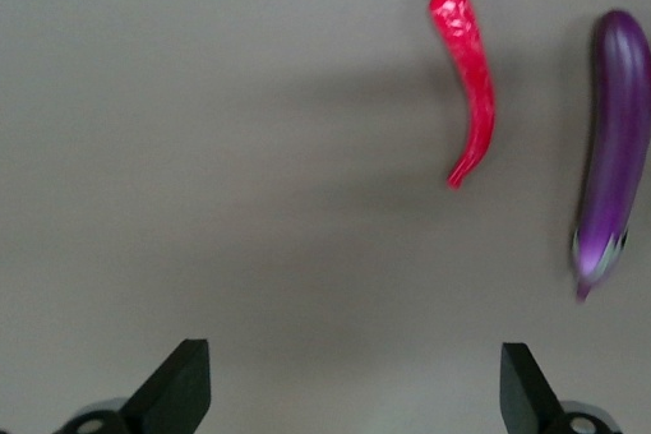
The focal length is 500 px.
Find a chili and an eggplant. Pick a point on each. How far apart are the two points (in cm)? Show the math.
Chili: at (467, 82), depth ≈ 37.6 cm
Eggplant: at (614, 142), depth ≈ 37.4 cm
Gap in the image plane ≈ 12.0 cm
Depth gap = 37.6 - 37.4 = 0.2 cm
Distance = √(gap in the image plane² + depth gap²) = √(12.0² + 0.2²) = 12.0 cm
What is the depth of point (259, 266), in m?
0.45
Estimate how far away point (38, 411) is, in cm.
51.5
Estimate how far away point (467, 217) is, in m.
0.43
